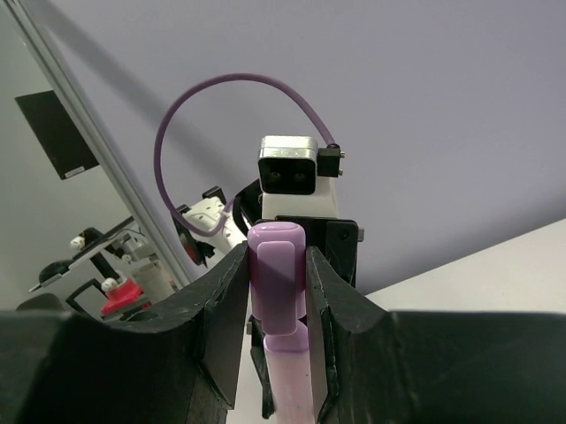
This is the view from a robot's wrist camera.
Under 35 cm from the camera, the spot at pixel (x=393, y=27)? No
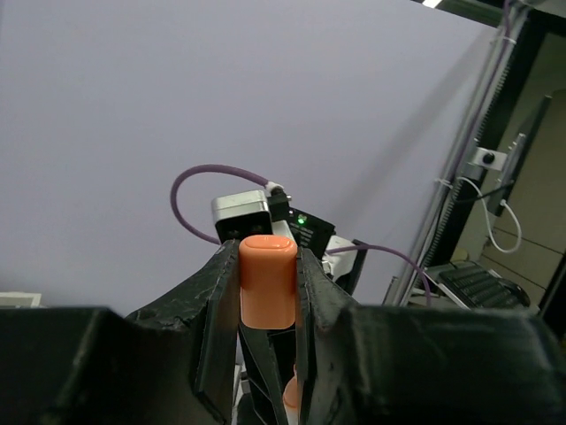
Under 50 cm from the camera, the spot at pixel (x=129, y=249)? No
